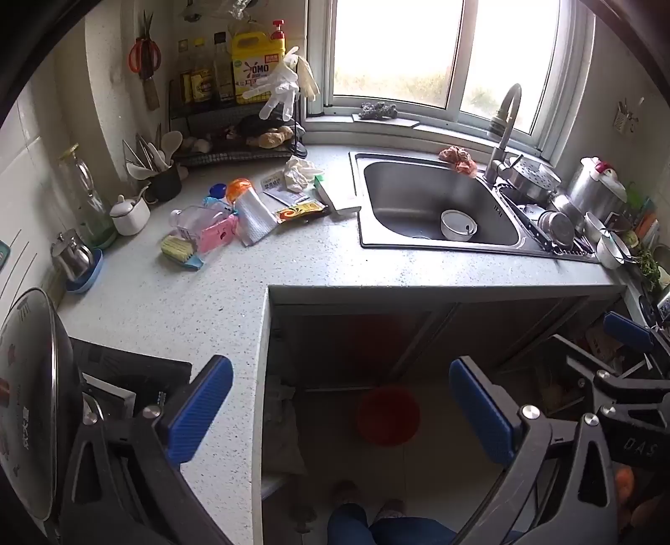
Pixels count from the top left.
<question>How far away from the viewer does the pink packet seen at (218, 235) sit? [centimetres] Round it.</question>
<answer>40 centimetres.</answer>
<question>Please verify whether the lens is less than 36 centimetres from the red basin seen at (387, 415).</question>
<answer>No.</answer>
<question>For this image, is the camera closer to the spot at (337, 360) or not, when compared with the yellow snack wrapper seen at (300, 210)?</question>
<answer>No.</answer>
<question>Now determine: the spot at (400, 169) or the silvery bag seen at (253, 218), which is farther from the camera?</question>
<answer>The spot at (400, 169).</answer>
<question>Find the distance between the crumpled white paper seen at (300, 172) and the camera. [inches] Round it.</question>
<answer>22 inches.</answer>
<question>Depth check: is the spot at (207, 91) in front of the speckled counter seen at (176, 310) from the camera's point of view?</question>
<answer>No.</answer>
